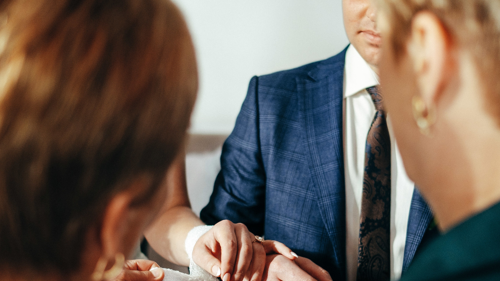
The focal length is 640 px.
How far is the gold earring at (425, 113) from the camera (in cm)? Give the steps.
Endpoints: (417, 95), (429, 135)
Physical span ≈ 2.8 cm
Span in the image = sqrt((429 - 417)^2 + (135 - 95)^2) = 42 px
Distance = focal length * physical span / span in the image = 640 * 2.8 / 42 = 42.7 cm
